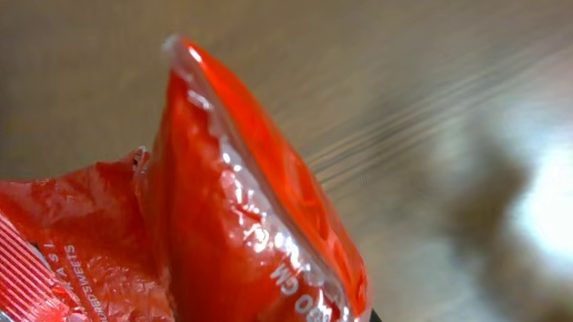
[request] Is it point <122, 6> or point <433, 136> that's farther from the camera?
[reply] point <433, 136>
[request] Seen from the camera, which is farther off, point <238, 24> or point <499, 203>?
[reply] point <499, 203>
[request] How much distance lies between point <122, 6> and point <433, 136>, point to point? [metres]
[reply] 0.303
[request] Depth reading at point <553, 251>? [metres]
[reply] 0.383
